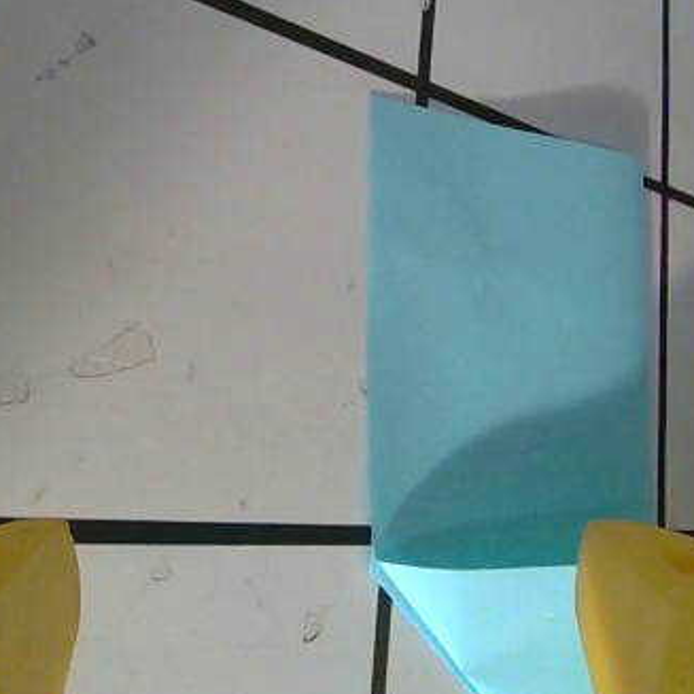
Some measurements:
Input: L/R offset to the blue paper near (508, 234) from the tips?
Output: 4.6 cm right
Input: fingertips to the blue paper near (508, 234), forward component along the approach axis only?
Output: 11.9 cm
